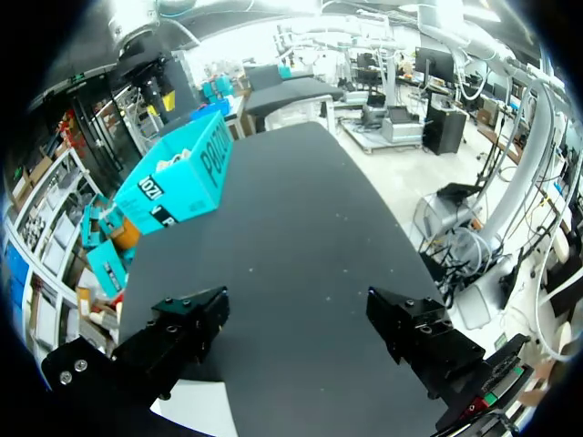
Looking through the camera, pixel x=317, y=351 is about 224 mm away.
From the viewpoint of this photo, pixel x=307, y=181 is 460 mm away.
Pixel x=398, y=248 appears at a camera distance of 304 mm.
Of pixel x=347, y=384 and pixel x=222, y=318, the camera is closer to pixel x=222, y=318.
